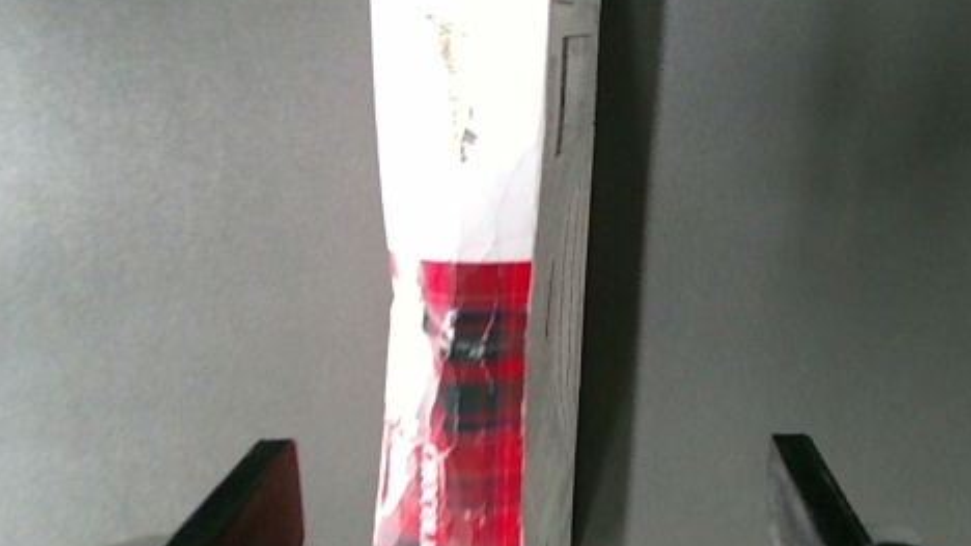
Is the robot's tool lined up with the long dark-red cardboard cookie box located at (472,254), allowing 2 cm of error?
No
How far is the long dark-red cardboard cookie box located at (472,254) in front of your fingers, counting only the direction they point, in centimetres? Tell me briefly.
1.7 cm.
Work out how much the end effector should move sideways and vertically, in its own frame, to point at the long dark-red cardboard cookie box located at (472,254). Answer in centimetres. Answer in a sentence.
It's 1.3 cm to the left and 3.4 cm up in the gripper's frame.
